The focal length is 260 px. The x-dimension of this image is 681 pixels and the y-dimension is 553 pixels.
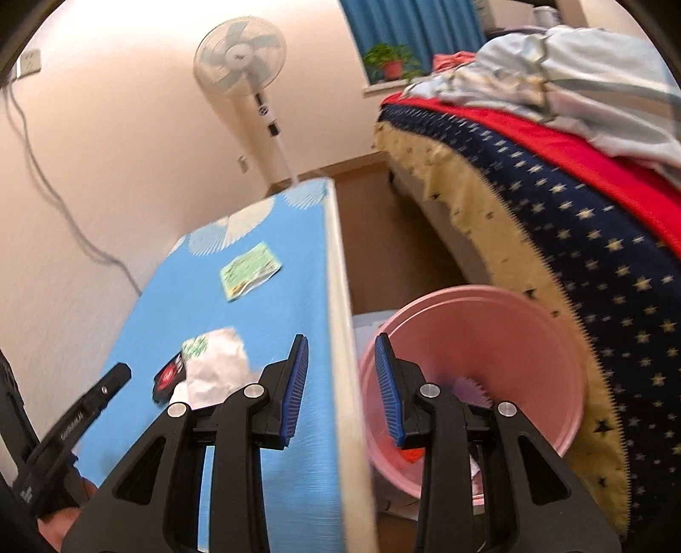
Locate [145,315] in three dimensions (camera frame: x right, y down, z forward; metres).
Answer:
(-0.391, 0.072, 0.417)

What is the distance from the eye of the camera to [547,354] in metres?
0.228

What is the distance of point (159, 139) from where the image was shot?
59.6cm

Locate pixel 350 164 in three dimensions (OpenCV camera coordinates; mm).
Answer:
(65, -723, 1537)

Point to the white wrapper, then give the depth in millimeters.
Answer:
[217,366], 216 millimeters

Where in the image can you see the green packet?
(249, 272)

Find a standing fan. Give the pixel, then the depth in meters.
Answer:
(243, 64), 0.819 meters

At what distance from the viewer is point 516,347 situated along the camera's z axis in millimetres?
282

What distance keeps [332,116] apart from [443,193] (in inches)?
46.32

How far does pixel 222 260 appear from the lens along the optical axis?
47.7cm

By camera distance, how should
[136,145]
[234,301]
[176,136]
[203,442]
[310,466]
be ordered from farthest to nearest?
[176,136], [136,145], [234,301], [310,466], [203,442]

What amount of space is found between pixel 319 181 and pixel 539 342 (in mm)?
539

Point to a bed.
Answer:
(575, 192)

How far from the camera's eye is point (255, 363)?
267mm

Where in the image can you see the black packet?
(168,377)

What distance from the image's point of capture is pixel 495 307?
0.941 feet

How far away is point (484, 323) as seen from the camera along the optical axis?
30.4 cm

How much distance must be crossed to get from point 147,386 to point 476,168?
1.907ft

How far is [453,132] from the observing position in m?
0.369

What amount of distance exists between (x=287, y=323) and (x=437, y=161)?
40.5 centimetres

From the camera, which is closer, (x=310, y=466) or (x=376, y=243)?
(x=310, y=466)

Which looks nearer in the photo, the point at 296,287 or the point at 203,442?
the point at 203,442

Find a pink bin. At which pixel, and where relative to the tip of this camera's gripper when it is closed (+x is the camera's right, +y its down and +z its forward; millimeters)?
(490, 340), offset (206, 48, 183)
